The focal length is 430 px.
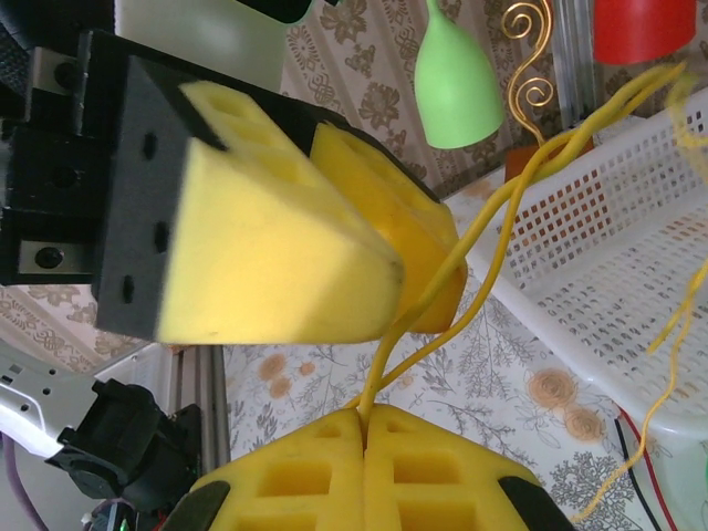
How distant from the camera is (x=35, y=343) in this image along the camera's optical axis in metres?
0.674

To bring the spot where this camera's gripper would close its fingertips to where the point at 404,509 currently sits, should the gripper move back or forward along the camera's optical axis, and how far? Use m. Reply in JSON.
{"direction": "back", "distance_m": 0.035}

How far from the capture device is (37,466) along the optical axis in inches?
21.60

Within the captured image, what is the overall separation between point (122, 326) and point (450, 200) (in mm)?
626

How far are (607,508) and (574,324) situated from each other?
0.165 meters

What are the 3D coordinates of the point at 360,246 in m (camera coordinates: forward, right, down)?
(0.066, 0.000, -0.003)

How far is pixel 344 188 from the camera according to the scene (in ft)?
0.369

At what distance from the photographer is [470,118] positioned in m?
0.414

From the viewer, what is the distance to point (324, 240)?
2.58 inches

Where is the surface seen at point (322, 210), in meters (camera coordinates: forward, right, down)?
(0.069, -0.006, -0.009)

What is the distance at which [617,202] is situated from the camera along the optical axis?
0.456m

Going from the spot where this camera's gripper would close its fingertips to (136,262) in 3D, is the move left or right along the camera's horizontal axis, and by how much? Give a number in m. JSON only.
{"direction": "left", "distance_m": 0.041}

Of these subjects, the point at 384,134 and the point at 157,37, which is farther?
the point at 384,134

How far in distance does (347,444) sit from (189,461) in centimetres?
47.4

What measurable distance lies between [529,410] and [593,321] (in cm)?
11.1

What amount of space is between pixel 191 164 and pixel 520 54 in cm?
75.2

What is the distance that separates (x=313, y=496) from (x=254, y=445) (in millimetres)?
454

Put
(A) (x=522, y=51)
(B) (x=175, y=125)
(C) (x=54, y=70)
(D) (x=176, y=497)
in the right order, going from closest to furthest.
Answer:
(B) (x=175, y=125), (C) (x=54, y=70), (D) (x=176, y=497), (A) (x=522, y=51)

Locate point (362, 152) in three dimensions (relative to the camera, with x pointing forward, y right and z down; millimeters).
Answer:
(122, 1, -32)

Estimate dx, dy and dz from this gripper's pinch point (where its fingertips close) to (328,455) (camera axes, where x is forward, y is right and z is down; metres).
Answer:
(-0.022, -0.006, -0.004)

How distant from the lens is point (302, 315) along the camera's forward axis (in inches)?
2.71

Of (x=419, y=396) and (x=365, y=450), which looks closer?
(x=365, y=450)

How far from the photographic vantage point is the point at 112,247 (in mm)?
87

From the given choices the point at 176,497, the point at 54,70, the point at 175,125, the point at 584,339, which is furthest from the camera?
the point at 176,497

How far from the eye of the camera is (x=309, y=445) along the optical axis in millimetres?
74

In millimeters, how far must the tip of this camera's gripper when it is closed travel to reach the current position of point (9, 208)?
93

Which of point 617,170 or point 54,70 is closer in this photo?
point 54,70
